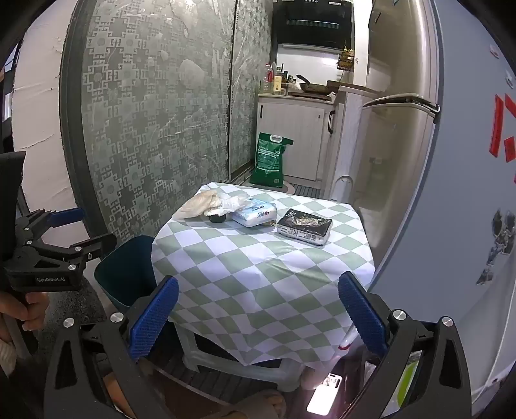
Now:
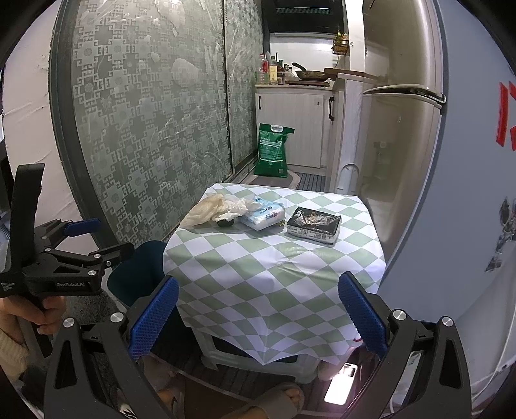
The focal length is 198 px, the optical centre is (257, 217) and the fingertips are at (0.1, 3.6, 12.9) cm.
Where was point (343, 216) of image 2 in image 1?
[334, 221]
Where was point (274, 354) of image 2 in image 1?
[257, 355]
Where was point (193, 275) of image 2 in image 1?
[181, 266]
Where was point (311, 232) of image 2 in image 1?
[301, 232]
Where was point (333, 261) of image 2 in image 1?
[322, 262]
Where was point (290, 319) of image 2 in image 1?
[275, 319]
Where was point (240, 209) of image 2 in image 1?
[232, 205]
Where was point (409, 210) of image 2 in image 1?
[399, 218]
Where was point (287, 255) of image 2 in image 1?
[276, 253]
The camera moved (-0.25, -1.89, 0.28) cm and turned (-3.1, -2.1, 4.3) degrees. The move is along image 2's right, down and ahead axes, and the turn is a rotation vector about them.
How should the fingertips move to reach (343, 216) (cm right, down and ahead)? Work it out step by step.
Same point in image 1: (334, 221)
Lens distortion: small
Corrected for the turn = (334, 221) rotated by (3.1, 2.1, -4.3) degrees = (342, 204)
Disparity in y = 204 - 216 = -12 px
Pixels from centre = 204 - 217 = -13 px
Depth = (focal length * move down - pixels from centre * move ahead) / disparity = (198 * (-1.89) - (-13) * 0.28) / (-12) = (-374.22 - (-3.64)) / (-12) = -370.58 / (-12) = 30.9 cm
Right of the camera ~ 14.3 cm
Down from the camera ~ -0.1 cm
Offset = (right, down, depth) - fingertips = (14.3, -0.1, 30.9) - (0.1, 3.6, 12.9) = (14.2, -3.7, 18.0) cm
If I closed now, would that point be between the fingertips? no
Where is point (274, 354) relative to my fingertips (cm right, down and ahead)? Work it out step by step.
Same point in image 1: (257, 355)
Lens distortion: too large to triangulate
Depth by eye ~ 25.2 cm
Right of the camera ~ 2.6 cm
Down from the camera ~ 21.2 cm
Offset = (right, down, depth) - fingertips = (2.6, 21.2, 25.2) - (0.1, 3.6, 12.9) = (2.5, 17.6, 12.3) cm
If I closed now, would that point be between the fingertips? no
